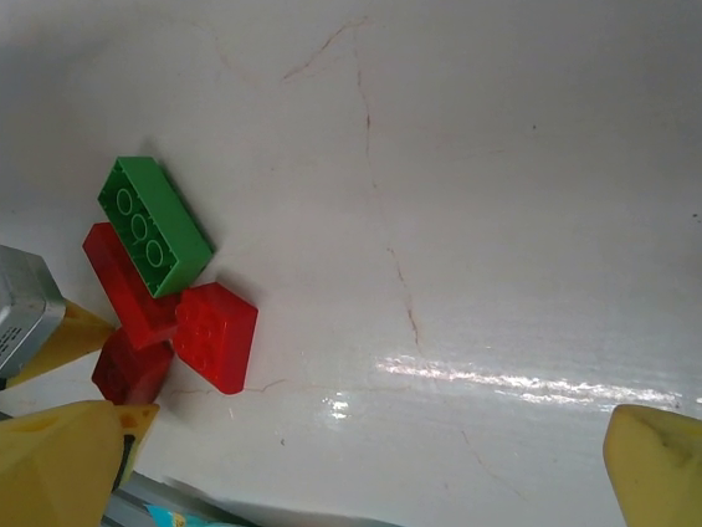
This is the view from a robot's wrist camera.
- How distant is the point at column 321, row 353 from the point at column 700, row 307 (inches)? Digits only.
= 5.4
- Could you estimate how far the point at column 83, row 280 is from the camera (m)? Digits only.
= 0.320
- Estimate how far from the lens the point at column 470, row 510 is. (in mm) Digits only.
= 180
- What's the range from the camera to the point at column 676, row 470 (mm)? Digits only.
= 75
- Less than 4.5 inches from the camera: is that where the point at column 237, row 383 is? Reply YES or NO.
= NO
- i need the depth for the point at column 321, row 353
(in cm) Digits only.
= 20.9
